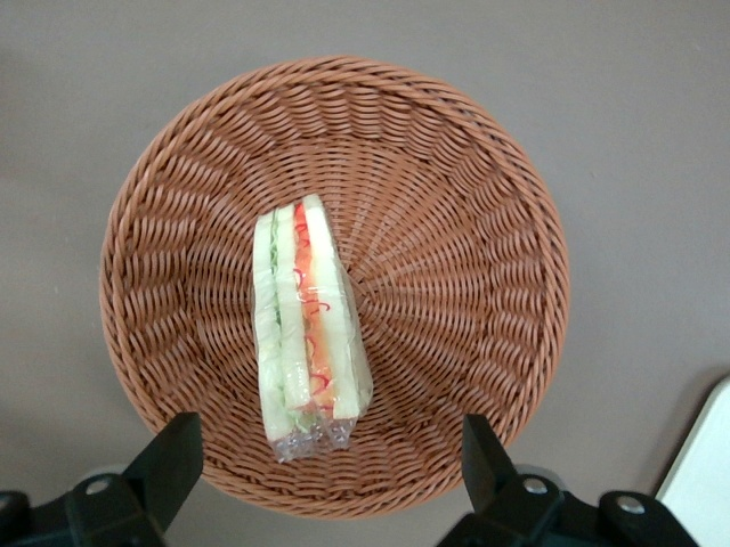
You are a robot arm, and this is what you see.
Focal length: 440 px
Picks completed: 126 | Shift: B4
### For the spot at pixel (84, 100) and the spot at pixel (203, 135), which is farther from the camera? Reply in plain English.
The spot at pixel (84, 100) is the farther one.

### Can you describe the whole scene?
A round brown woven basket sits on a plain grey surface with a sandwich in clear wrapping inside it. Two black gripper fingers reach in from the bottom of the view, and part of a pale, flat-looking object shows at the lower right.

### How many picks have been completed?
126 picks have been completed.

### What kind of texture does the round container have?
It has a woven wicker texture.

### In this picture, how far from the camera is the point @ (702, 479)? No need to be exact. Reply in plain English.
Maybe 355mm.

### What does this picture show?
It shows a wrapped sandwich lying in a round wicker basket, seen from above, with a black gripper at the bottom edge.

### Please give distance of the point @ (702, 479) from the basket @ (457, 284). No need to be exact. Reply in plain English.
About 261mm, straight-line.

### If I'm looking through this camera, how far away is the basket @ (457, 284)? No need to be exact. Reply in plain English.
Estimated at 314mm.

